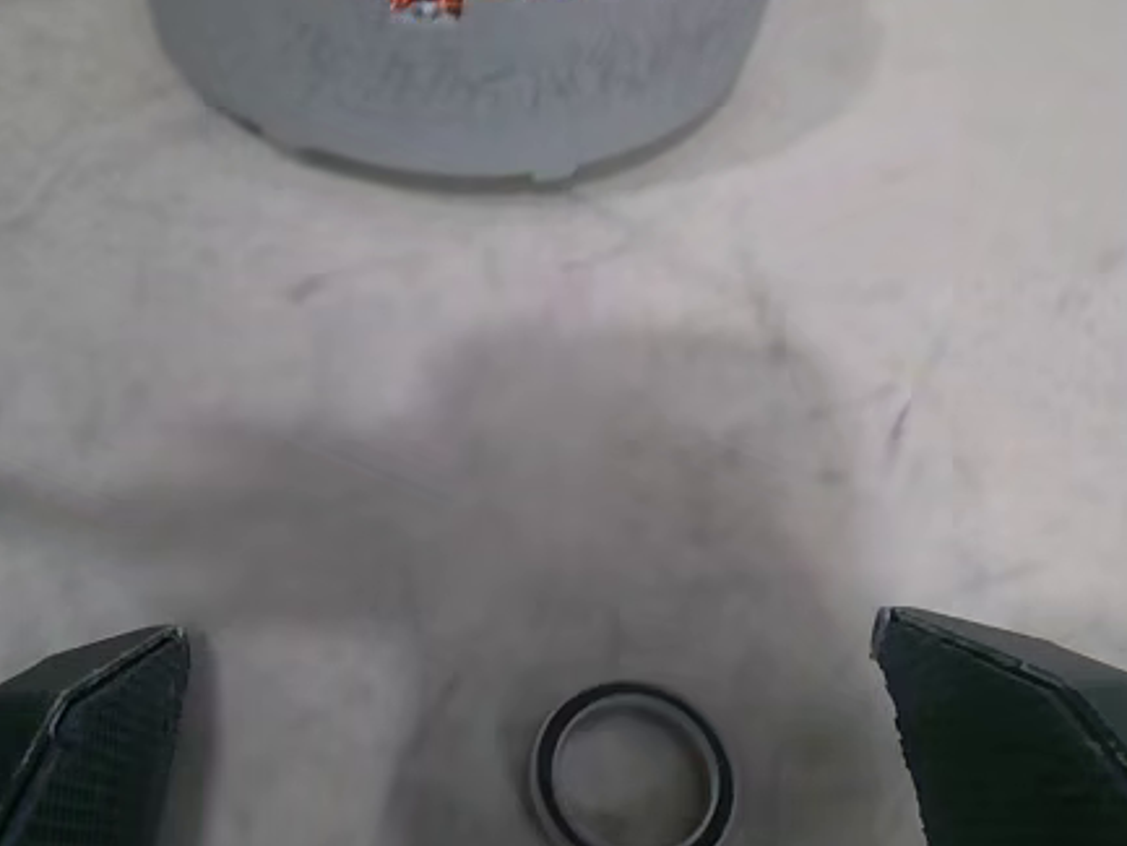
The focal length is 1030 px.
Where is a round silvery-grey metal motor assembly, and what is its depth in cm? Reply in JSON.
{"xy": [456, 58], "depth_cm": 12.1}
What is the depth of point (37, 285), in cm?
13.0
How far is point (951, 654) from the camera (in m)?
0.090
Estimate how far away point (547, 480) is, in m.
0.122
